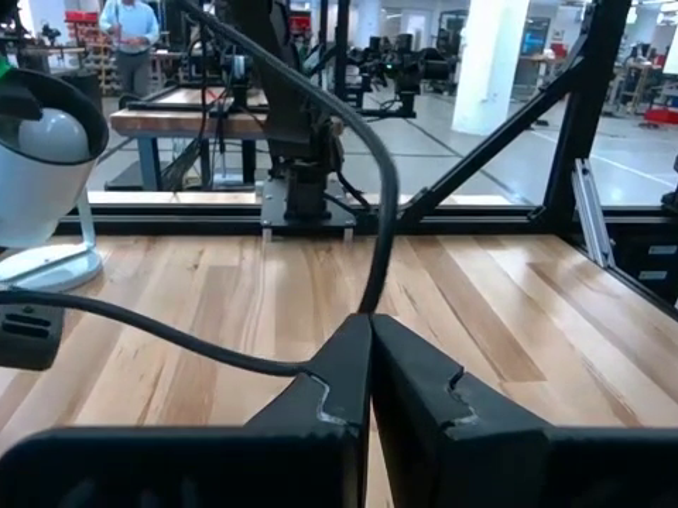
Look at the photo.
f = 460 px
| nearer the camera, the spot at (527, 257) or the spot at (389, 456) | The spot at (389, 456). |
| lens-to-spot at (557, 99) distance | 58.4 centimeters. |
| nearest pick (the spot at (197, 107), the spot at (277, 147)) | The spot at (277, 147). |
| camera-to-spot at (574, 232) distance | 64.9 centimeters. |
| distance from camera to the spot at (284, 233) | 60.6 centimeters. |
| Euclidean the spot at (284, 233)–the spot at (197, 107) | 121.4 centimeters. |
